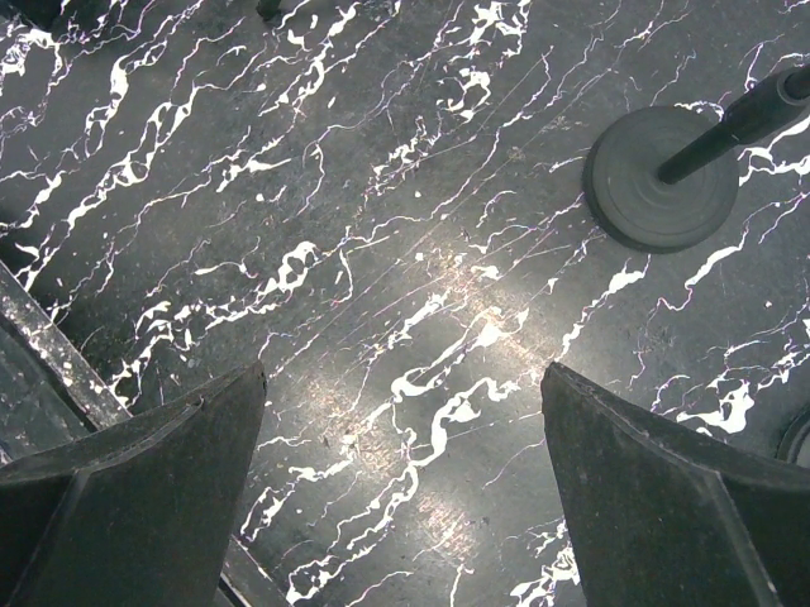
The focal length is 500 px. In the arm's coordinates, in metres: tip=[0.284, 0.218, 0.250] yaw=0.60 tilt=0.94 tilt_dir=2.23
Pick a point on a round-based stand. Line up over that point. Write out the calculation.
Round-based stand: at (651, 215)
Where the gripper would land: (425, 358)
Error right in the image: about 0.165 m
Error up in the image: about 0.104 m
Image right, in the arm's axes = (cos(yaw), sin(yaw)) = (cos(0.60), sin(0.60)) = (0.825, 0.565)
Image up, in the arm's axes = (-sin(yaw), cos(yaw)) = (-0.565, 0.825)
Move = error right * image right + error up * image up = 0.165 * (0.825, 0.565) + 0.104 * (-0.565, 0.825) = (0.077, 0.179) m
Goal = tip + move = (0.284, 0.218) + (0.077, 0.179) = (0.361, 0.397) m
Distance to move = sqrt(0.077^2 + 0.179^2) = 0.195 m
Lined up already (within 0.02 m)? 0.195 >= 0.02, so no
